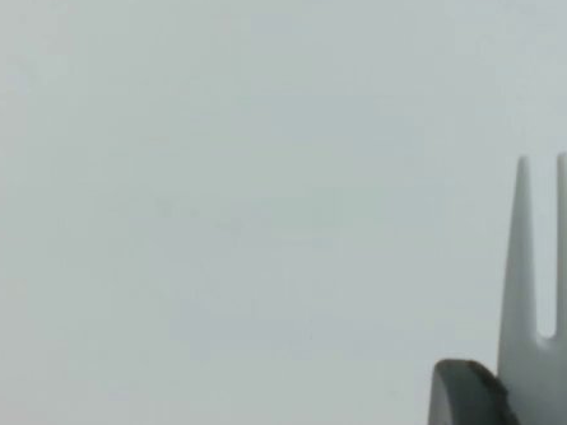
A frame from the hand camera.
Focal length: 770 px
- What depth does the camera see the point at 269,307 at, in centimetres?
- 28.0 centimetres
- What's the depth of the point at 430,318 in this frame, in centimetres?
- 30.8 centimetres
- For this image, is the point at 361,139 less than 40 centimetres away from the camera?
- yes
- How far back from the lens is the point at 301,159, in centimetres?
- 27.5 centimetres
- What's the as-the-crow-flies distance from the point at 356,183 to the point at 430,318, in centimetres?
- 6.6 centimetres
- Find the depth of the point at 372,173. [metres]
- 0.281 metres
